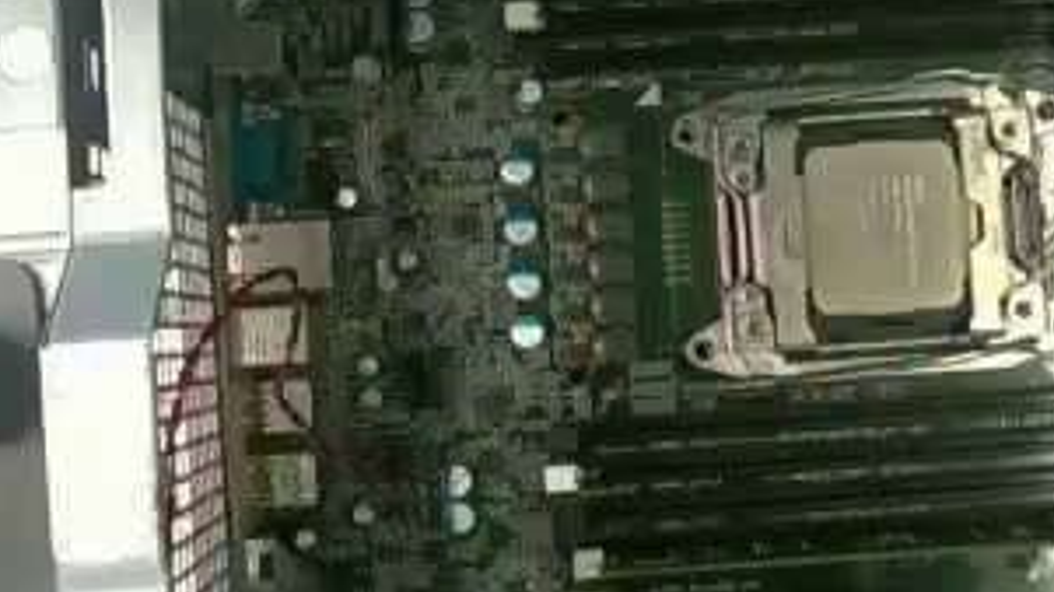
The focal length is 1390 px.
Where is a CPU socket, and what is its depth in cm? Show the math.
Position in the image: (880, 208)
Opposite edges: (720, 235), (1045, 218)
Apparent size = √((1045 - 720)² + (235 - 218)²) = 325 px
True size ≈ 8.5 cm
Distance from the camera = focal length × true size / apparent size = 1390 × 8.5 / 325 = 36.4 cm
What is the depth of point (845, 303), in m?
0.352
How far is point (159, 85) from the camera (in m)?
0.222
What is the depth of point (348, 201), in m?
0.350
